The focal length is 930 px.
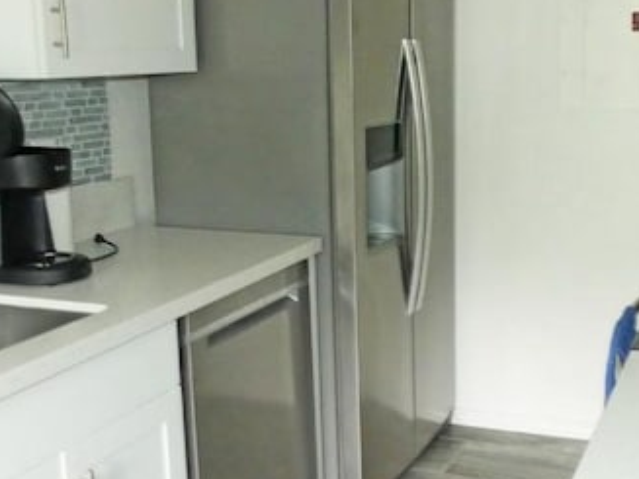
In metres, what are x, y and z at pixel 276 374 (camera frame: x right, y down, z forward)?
(-0.11, 0.36, 2.51)

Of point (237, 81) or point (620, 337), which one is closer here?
point (620, 337)

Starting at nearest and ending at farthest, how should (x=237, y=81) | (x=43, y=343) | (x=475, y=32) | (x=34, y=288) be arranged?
1. (x=43, y=343)
2. (x=34, y=288)
3. (x=237, y=81)
4. (x=475, y=32)

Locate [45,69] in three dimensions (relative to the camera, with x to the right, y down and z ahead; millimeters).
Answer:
(-597, -376, 2121)

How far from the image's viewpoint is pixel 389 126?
9.25ft

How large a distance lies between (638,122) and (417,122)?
2.65ft

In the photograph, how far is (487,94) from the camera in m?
3.31

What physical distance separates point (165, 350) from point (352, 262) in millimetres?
739

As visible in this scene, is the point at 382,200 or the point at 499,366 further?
the point at 499,366

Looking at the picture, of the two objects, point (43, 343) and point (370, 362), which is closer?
point (43, 343)

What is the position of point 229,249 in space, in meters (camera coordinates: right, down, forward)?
(-0.24, 0.02, 2.54)

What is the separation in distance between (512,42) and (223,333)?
5.28 feet

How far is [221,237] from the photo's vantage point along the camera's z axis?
106 inches

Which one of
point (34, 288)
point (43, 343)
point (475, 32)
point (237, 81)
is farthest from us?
point (475, 32)

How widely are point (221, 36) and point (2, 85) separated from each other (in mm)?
593

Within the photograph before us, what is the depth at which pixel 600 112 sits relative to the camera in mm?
3141

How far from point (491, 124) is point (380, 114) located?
75 cm

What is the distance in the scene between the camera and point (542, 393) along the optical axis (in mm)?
3425

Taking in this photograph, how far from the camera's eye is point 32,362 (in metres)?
1.68

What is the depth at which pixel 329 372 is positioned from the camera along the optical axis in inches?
107

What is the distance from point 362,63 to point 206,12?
47 cm

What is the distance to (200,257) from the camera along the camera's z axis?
2458 millimetres

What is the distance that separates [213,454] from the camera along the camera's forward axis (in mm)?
2259
